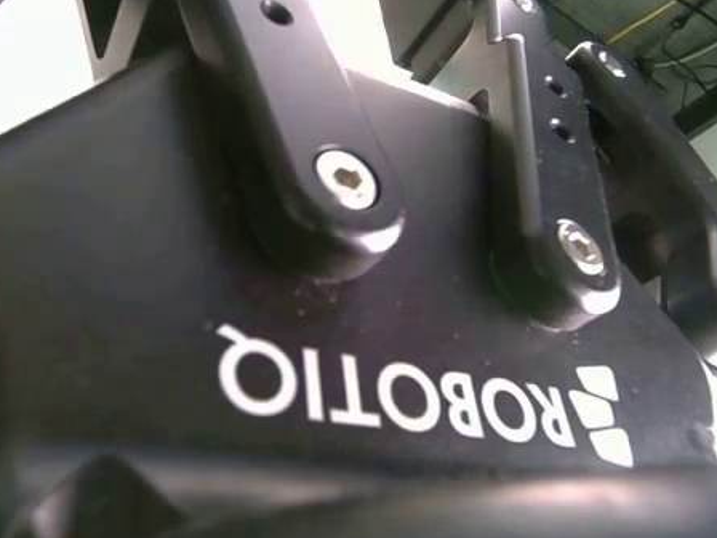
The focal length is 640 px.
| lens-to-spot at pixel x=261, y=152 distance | 0.072 m |
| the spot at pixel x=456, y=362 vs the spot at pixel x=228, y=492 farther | The spot at pixel x=456, y=362 |
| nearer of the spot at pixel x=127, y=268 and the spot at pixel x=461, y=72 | The spot at pixel x=127, y=268 |
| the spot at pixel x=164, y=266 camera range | 0.067 m |
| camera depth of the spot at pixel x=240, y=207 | 0.076 m |
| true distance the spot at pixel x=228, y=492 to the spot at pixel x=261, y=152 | 0.037 m |
